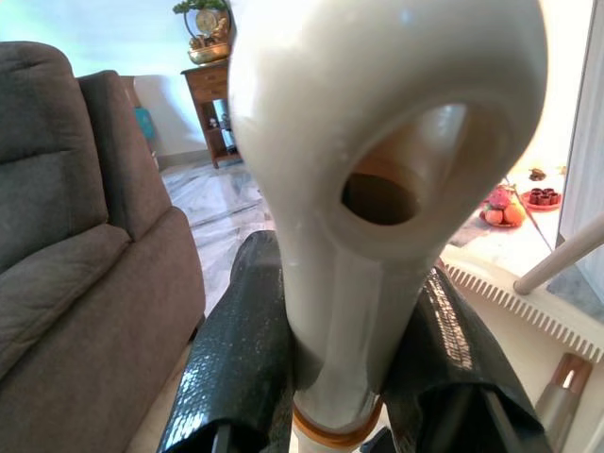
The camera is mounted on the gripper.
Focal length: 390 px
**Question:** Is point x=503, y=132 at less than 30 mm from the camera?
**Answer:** no

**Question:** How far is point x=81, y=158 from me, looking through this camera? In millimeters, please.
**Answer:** about 862 mm

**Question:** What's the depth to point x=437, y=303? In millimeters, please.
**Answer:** about 66 mm

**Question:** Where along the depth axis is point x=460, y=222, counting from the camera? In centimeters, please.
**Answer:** about 6.1 cm

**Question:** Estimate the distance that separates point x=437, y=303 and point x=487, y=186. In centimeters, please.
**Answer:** about 2.1 cm

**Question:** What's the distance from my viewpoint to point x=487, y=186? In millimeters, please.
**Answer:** about 61 mm

